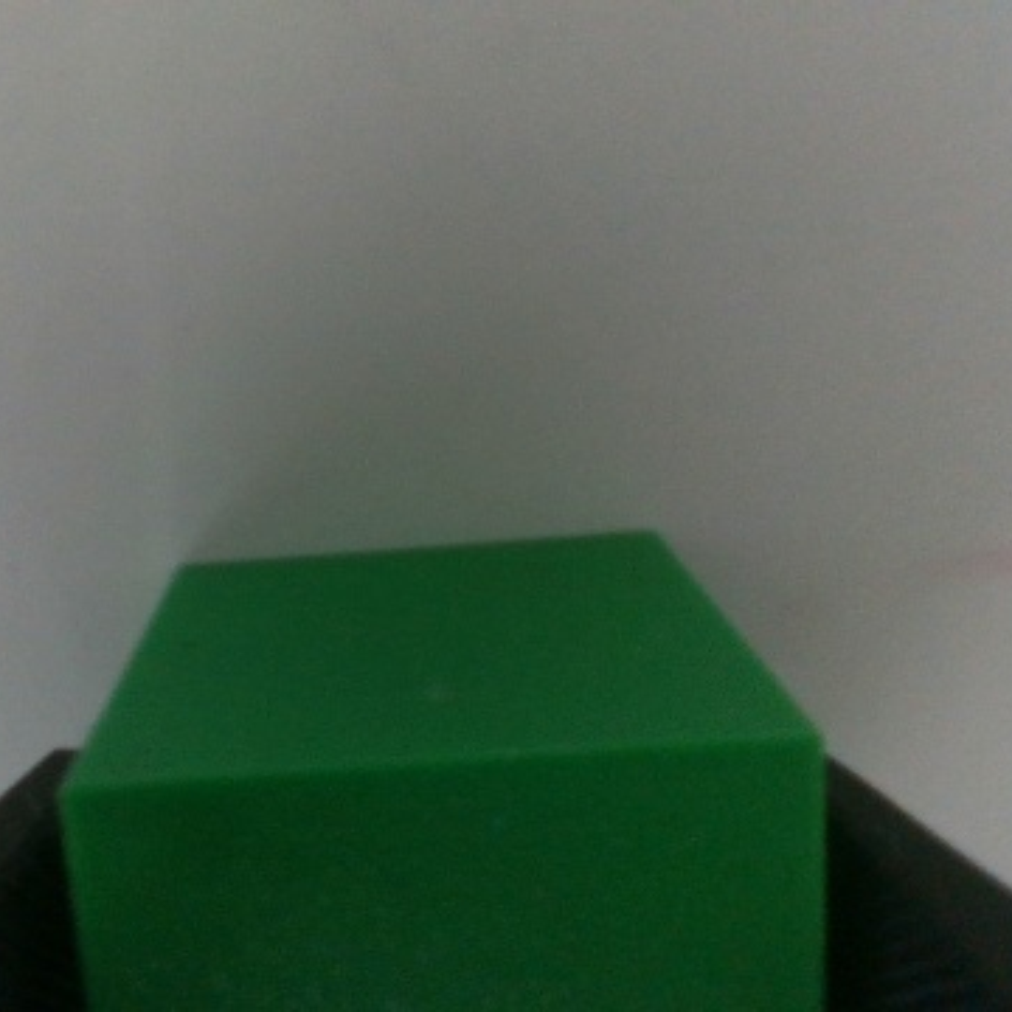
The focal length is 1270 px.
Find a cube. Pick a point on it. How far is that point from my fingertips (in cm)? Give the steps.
Where the fingertips would meet: pixel (428, 855), depth ≈ 11.9 cm
Cube: pixel (445, 785), depth ≈ 8.9 cm
Ahead = object depth - fingertip depth = 8.9 - 11.9 = -3.0 cm
Right of the fingertips ≈ -0.1 cm
Down from the fingertips ≈ -1.3 cm
Distance = √(ahead² + right² + down²) = √((-3.0)² + (-0.1)² + (-1.3)²) = 3.3 cm
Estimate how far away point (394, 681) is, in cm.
10.2
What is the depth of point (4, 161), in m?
0.126
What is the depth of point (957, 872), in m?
0.093
